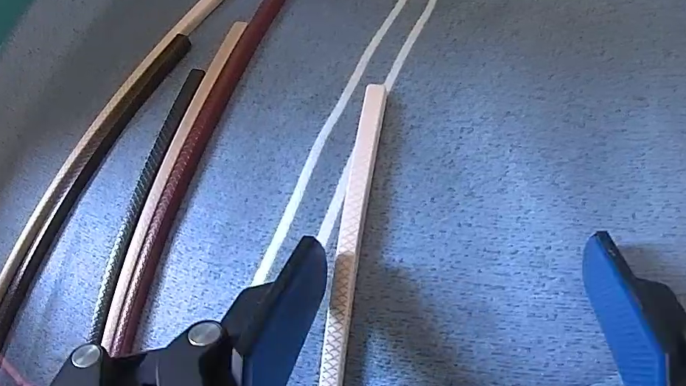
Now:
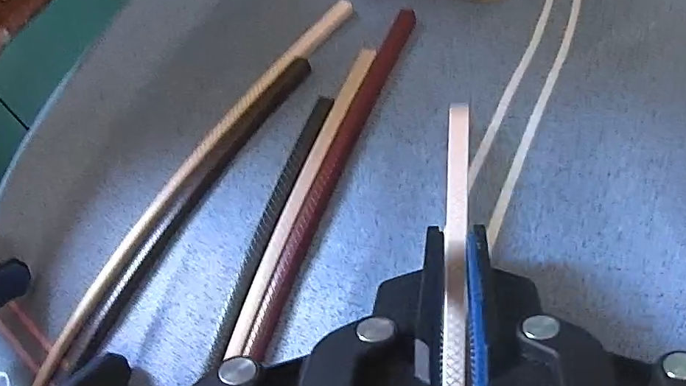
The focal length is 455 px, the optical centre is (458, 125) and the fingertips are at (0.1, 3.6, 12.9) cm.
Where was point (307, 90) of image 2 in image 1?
[186, 65]
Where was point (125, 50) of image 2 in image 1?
[34, 43]
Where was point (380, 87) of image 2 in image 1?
[249, 57]
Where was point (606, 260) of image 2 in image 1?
[455, 216]
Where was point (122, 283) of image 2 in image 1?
[27, 262]
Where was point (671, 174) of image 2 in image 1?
[529, 127]
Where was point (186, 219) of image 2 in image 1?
[78, 197]
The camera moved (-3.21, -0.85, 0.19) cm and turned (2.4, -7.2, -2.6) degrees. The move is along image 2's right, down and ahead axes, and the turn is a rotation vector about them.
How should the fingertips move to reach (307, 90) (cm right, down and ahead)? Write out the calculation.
Same point in image 1: (186, 65)
Lens distortion: too large to triangulate
Estimated depth ≈ 18.7 cm
Right of the camera ≈ -6.4 cm
Down from the camera ≈ -1.5 cm
From the fingertips = (right, down, depth) - fingertips = (-6.4, -1.5, 18.7) - (0.1, 3.6, 12.9) = (-6.5, -5.1, 5.8) cm
Is that point where the fingertips would close? no
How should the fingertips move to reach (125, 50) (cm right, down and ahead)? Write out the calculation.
Same point in image 1: (34, 43)
Lens distortion: too large to triangulate
Estimated depth ≈ 19.8 cm
Right of the camera ≈ -18.2 cm
Down from the camera ≈ -4.1 cm
From the fingertips = (right, down, depth) - fingertips = (-18.2, -4.1, 19.8) - (0.1, 3.6, 12.9) = (-18.3, -7.7, 6.9) cm
Is that point where the fingertips would close? no
